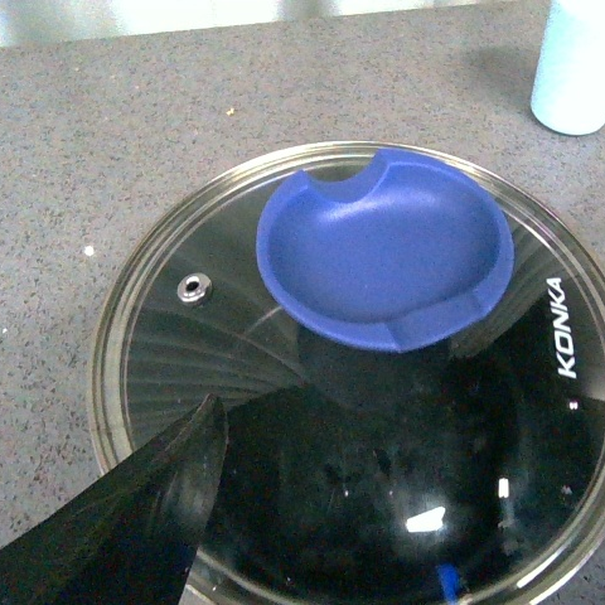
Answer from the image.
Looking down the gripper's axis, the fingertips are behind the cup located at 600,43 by 25.9 centimetres.
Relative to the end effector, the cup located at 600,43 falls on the right.
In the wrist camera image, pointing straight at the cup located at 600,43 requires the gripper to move up.
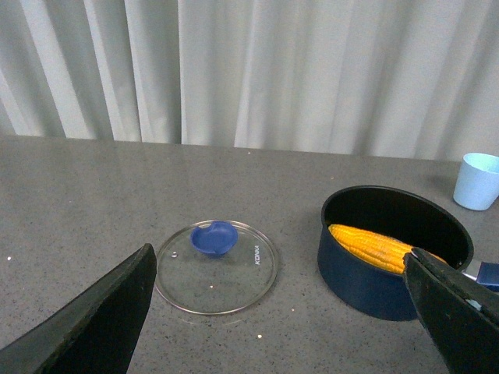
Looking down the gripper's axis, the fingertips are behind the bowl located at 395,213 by 28.8 centimetres.
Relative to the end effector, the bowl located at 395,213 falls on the right.
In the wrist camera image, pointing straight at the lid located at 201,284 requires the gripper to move down.
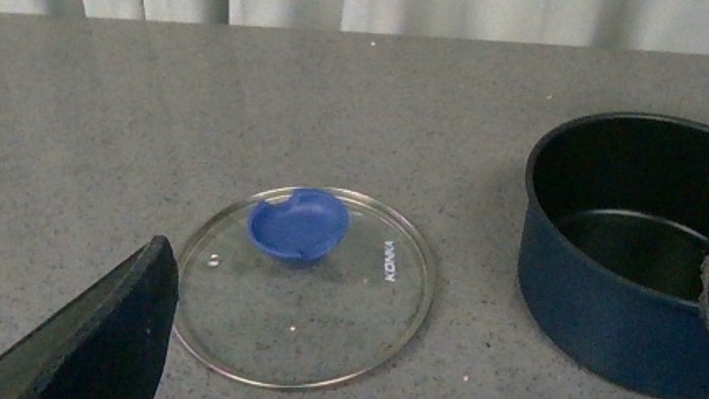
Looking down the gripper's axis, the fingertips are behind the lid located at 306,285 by 23.2 centimetres.
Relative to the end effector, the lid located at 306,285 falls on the left.
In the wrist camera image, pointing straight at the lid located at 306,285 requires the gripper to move down.
